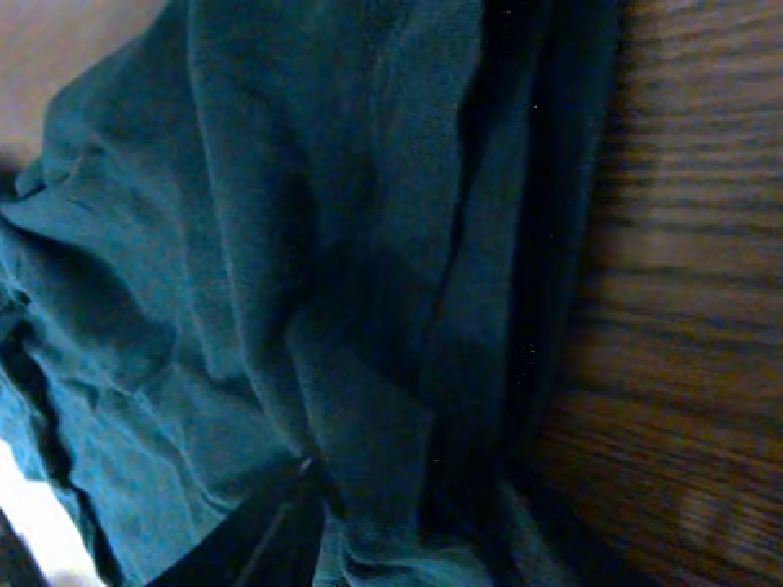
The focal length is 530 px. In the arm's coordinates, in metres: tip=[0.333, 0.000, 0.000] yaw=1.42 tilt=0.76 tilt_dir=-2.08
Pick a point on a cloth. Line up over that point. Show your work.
Cloth: pixel (150, 357)
Spot straight below the gripper: (400, 486)
Gap right in the image ≈ -0.129 m
Gap up in the image ≈ -0.006 m, ignoring height (the point only appears above the landing spot because of the viewpoint)
Image right, in the arm's axes = (cos(yaw), sin(yaw)) = (cos(1.42), sin(1.42)) = (0.150, 0.989)
Image up, in the arm's axes = (-sin(yaw), cos(yaw)) = (-0.989, 0.150)
Move = gap right * image right + gap up * image up = -0.129 * (0.150, 0.989) + (-0.006) * (-0.989, 0.150) = (-0.013, -0.128) m
Target = tip + move = (0.333, 0.000) + (-0.013, -0.128) = (0.320, -0.128) m
Distance to move = sqrt((-0.013)^2 + (-0.128)^2) = 0.129 m
Lined up already (within 0.02 m)? 0.129 >= 0.02, so no
